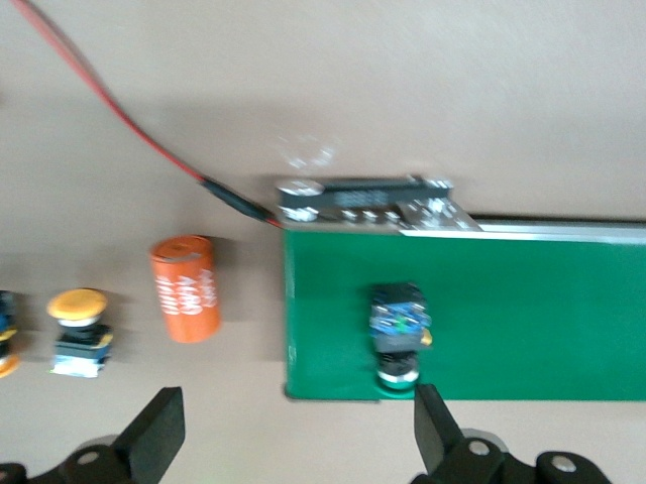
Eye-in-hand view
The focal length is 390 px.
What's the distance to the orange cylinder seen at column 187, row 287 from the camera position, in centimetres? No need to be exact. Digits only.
31
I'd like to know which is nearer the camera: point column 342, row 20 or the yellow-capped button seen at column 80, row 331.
point column 342, row 20
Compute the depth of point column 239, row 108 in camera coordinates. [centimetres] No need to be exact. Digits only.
29
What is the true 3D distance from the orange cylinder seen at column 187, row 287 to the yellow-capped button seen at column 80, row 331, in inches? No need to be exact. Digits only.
5
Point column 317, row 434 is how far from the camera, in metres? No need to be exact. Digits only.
0.44
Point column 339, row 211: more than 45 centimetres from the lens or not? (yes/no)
no
